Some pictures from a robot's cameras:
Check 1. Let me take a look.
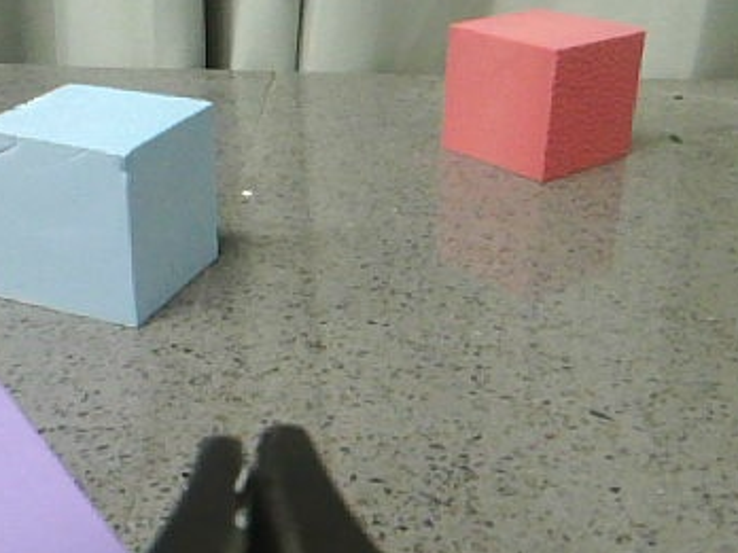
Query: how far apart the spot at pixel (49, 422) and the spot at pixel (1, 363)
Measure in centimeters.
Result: 3.9 centimetres
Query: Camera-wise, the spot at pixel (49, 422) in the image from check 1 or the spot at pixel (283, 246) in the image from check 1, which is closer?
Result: the spot at pixel (49, 422) in the image from check 1
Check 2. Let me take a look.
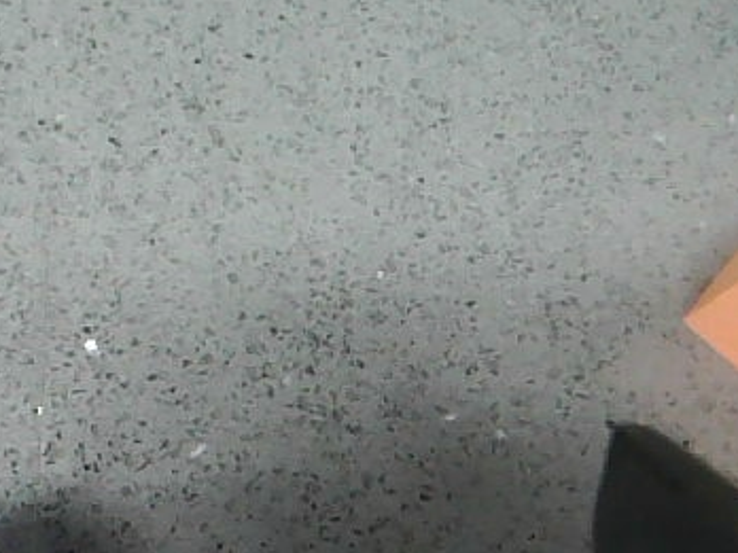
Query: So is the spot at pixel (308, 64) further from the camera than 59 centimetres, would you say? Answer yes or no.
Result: no
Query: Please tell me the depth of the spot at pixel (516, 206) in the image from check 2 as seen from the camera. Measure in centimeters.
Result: 31.4 centimetres
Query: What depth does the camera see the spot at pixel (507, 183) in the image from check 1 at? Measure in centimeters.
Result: 46.6 centimetres
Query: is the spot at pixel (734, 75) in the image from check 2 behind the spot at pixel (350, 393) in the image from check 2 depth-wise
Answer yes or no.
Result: yes
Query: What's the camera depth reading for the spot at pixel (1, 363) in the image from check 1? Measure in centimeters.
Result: 31.3 centimetres
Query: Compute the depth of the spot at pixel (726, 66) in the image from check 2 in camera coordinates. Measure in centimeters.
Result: 34.0 centimetres
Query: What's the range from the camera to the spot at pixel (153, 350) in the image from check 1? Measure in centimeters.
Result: 32.4 centimetres
